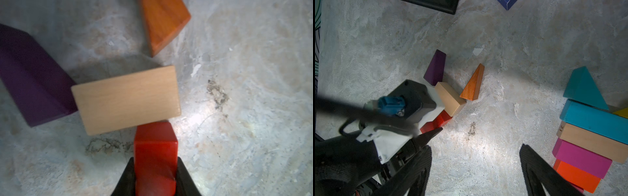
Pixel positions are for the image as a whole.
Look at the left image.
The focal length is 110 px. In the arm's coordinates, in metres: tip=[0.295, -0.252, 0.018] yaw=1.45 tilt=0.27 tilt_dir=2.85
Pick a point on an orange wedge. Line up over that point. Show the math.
Orange wedge: at (164, 23)
Where the gripper would land: (154, 154)
Offset right in the picture: about 0.005 m
Offset up in the picture: about 0.092 m
Picture right, in the arm's axes = (cos(yaw), sin(yaw)) = (cos(1.45), sin(1.45)) = (0.121, 0.993)
Picture up, in the arm's axes = (-sin(yaw), cos(yaw)) = (-0.993, 0.121)
Move = offset right * picture right + offset up * picture up = 0.005 * (0.121, 0.993) + 0.092 * (-0.993, 0.121) = (-0.091, 0.016) m
Target = tip + move = (0.295, -0.252) + (-0.091, 0.016) = (0.204, -0.236) m
Length of the move = sqrt((-0.091)^2 + 0.016^2) = 0.092 m
Lined up already (within 0.02 m)? 0.092 >= 0.02, so no
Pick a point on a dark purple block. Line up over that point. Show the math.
Dark purple block: at (34, 76)
Where the gripper would land: (154, 154)
Offset right in the picture: about -0.068 m
Offset up in the picture: about 0.068 m
Picture right, in the arm's axes = (cos(yaw), sin(yaw)) = (cos(1.45), sin(1.45)) = (0.121, 0.993)
Picture up, in the arm's axes = (-sin(yaw), cos(yaw)) = (-0.993, 0.121)
Move = offset right * picture right + offset up * picture up = -0.068 * (0.121, 0.993) + 0.068 * (-0.993, 0.121) = (-0.076, -0.059) m
Target = tip + move = (0.295, -0.252) + (-0.076, -0.059) = (0.219, -0.311) m
Length of the move = sqrt((-0.076)^2 + (-0.059)^2) = 0.096 m
Lined up already (within 0.02 m)? 0.096 >= 0.02, so no
